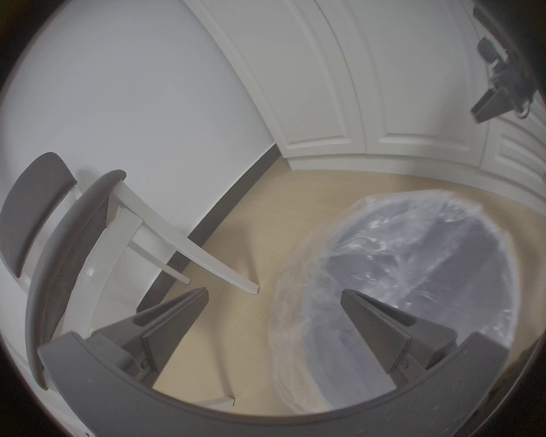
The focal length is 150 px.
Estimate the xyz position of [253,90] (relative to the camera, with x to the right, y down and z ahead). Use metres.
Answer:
(-0.079, -0.519, 0.474)

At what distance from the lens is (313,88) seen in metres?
0.361

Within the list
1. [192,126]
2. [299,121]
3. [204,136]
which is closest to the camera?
[299,121]

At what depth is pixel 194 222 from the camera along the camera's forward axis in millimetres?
656

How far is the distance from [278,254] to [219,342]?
0.332 meters

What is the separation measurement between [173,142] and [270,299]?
2.322 feet

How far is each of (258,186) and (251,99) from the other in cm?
52.8

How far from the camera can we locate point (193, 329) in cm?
40.1

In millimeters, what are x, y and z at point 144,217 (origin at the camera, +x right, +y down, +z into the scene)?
(-202, -2, 187)

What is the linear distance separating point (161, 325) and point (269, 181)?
802mm

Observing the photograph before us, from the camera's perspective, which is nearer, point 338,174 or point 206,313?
point 206,313

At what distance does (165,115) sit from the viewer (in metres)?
0.453

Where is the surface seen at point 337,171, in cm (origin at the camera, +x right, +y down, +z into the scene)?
(28.1, -20.5, 58.8)

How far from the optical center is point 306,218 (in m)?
0.505

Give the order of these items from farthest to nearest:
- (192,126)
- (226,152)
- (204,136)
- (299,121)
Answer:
(226,152), (204,136), (192,126), (299,121)

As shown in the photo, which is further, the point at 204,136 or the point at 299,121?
the point at 204,136

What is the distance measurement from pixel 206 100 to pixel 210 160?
31.0 centimetres

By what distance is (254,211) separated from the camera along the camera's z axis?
0.682 metres

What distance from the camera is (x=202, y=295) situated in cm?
8.3

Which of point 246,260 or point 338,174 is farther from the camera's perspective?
point 338,174

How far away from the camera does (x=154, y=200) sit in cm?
51.3

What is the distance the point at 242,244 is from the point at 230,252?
64mm

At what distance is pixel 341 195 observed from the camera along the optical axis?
49.7 cm
